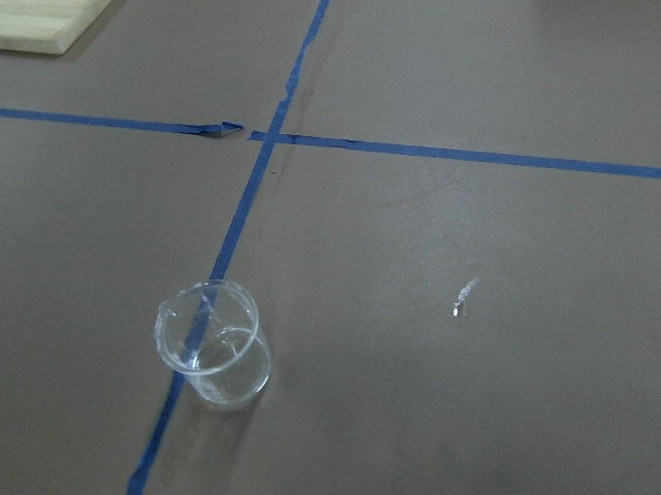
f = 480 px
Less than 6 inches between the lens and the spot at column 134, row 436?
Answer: nope
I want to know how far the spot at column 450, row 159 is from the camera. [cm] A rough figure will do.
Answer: 36 centimeters
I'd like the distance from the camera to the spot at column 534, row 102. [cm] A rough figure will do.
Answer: 39 centimeters
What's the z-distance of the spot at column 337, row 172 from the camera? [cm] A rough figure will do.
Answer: 36 centimeters
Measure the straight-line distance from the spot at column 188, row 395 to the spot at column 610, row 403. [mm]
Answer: 233 millimeters
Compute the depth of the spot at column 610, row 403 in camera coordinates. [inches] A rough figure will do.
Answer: 10 inches
